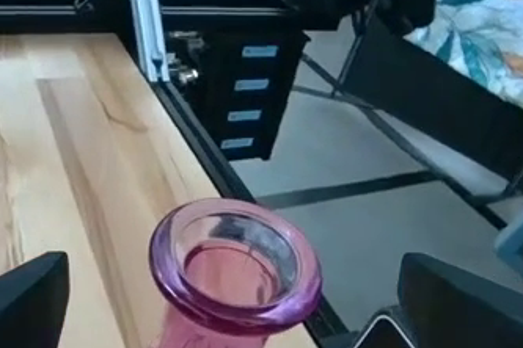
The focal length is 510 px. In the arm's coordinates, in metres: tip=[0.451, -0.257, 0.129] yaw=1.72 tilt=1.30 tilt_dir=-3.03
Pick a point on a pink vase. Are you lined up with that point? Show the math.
Pink vase: pixel (234, 270)
Where the gripper would land if lowered vertically: (242, 276)
Error right in the picture: about -0.004 m
Error up in the picture: about -0.004 m
Picture right, in the arm's axes = (cos(yaw), sin(yaw)) = (cos(1.72), sin(1.72)) = (-0.149, 0.989)
Picture up, in the arm's axes = (-sin(yaw), cos(yaw)) = (-0.989, -0.149)
Move = error right * picture right + error up * picture up = -0.004 * (-0.149, 0.989) + (-0.004) * (-0.989, -0.149) = (0.005, -0.003) m
New position = tip + move = (0.451, -0.257) + (0.005, -0.003) = (0.456, -0.260) m
Distance to move = sqrt(0.005^2 + (-0.003)^2) = 0.006 m
Lined up (within 0.02 m)? 0.006 < 0.02, so yes
